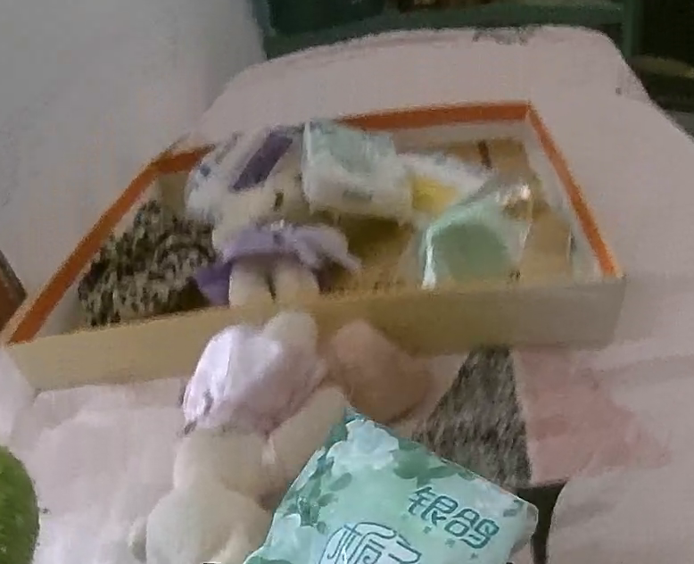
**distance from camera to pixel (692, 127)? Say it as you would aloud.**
Seventy inches

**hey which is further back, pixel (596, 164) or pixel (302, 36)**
Pixel (302, 36)

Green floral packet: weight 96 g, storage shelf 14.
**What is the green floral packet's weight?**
The green floral packet weighs 96 g.

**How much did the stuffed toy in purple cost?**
The photo doesn't show what the toy cost, so I can't tell.

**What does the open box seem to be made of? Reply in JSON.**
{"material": "cardboard"}

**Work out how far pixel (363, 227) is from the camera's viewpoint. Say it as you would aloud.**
Twelve inches

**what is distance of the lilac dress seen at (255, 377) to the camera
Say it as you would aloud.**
Seven inches

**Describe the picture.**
A shallow open box with an orange rim sits on a pale pink cloth, holding a plush toy in a purple outfit and some small packets, with another plush toy and a green floral packet with Chinese characters in front of it.

